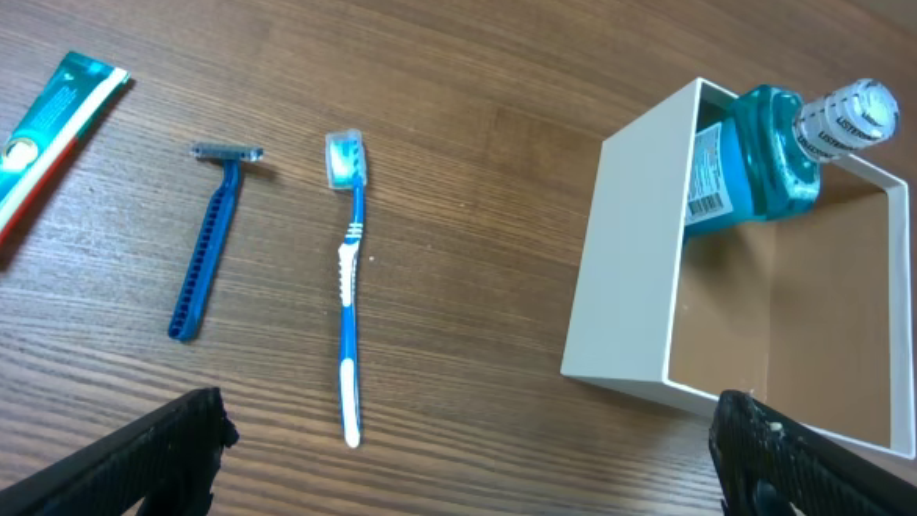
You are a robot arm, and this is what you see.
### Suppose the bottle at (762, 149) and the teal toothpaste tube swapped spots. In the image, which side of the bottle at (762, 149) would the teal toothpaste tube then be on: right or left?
right

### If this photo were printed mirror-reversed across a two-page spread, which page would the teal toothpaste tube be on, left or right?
right

